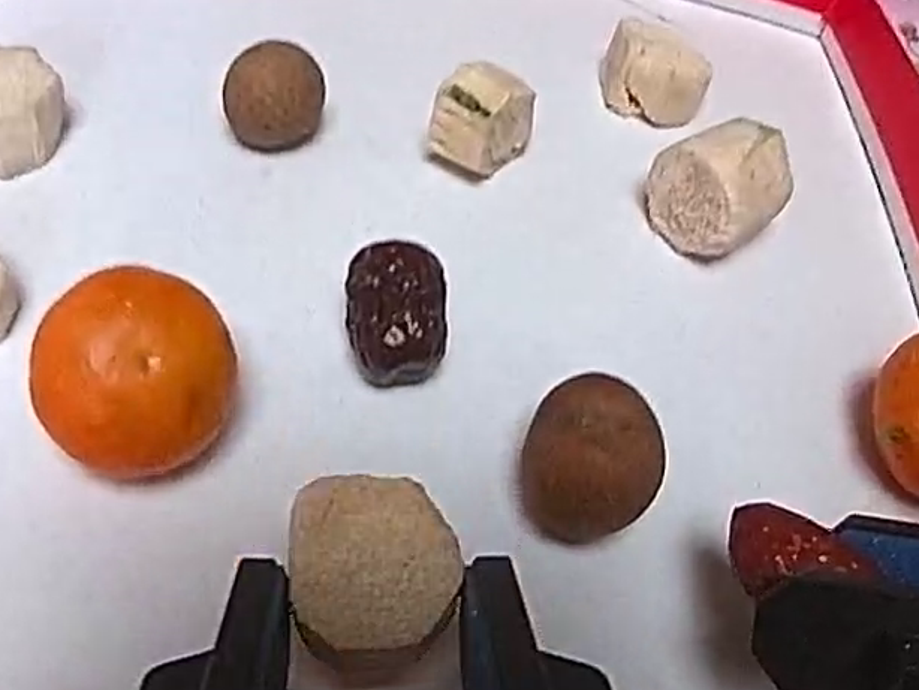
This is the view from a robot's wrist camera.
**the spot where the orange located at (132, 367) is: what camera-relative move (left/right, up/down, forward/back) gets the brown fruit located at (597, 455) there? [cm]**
7 cm to the left, 1 cm up and 1 cm back

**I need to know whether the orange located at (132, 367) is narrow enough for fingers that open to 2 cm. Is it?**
no

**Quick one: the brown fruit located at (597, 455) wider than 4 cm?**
no

